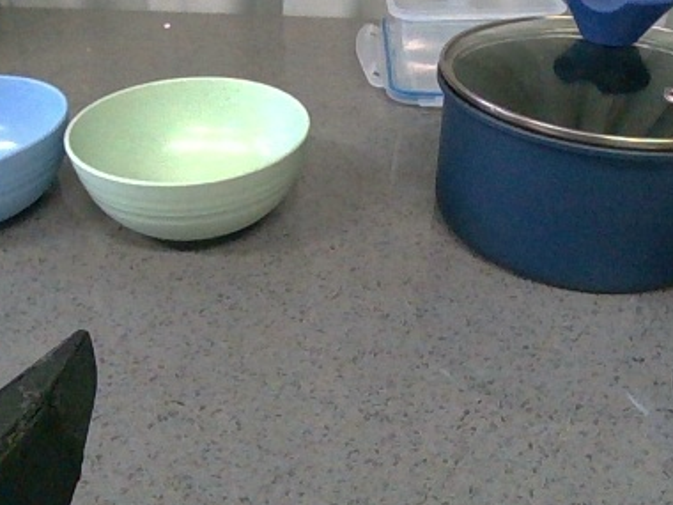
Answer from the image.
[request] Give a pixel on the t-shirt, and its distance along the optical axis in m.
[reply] T-shirt not found.
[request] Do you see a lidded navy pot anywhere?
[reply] Yes.
